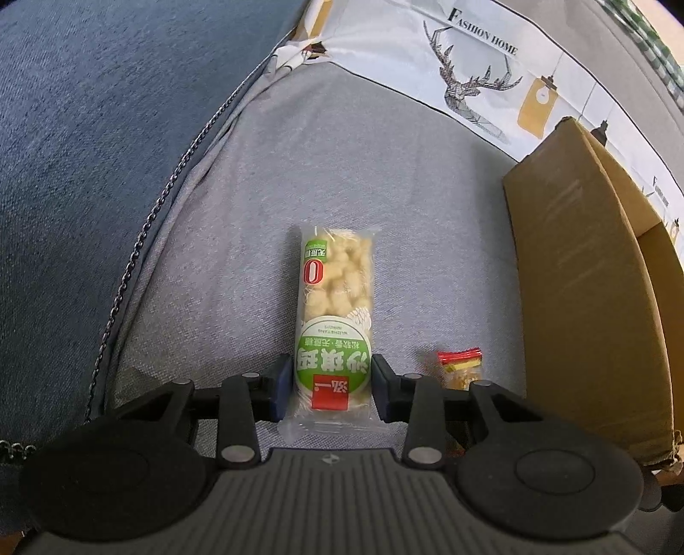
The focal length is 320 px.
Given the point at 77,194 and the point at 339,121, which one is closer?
the point at 77,194

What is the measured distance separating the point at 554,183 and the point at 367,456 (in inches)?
12.42

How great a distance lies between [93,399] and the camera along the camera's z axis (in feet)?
0.33

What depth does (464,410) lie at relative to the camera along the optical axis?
0.09 meters

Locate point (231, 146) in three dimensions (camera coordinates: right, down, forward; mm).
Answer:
(-80, -109, 223)

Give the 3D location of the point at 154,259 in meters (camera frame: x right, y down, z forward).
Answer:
(-0.099, -0.014, 0.155)

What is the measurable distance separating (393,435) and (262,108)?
0.956 ft

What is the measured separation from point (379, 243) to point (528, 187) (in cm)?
20.4

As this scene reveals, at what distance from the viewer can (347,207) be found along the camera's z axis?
238mm

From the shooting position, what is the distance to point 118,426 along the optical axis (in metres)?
0.06

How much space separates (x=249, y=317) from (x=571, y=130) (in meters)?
0.35

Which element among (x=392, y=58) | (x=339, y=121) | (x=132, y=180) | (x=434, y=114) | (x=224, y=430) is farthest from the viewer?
(x=392, y=58)

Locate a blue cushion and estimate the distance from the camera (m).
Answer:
(94,141), 0.073 m

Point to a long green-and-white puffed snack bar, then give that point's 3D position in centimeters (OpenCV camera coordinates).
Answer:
(336, 316), at (0.1, 1.4, 14.9)

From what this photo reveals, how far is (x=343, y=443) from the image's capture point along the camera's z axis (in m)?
0.15

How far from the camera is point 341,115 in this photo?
29.3 cm

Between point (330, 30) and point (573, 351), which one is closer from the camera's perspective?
point (573, 351)

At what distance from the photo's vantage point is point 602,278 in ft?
0.57

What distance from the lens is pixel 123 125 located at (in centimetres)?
8.6
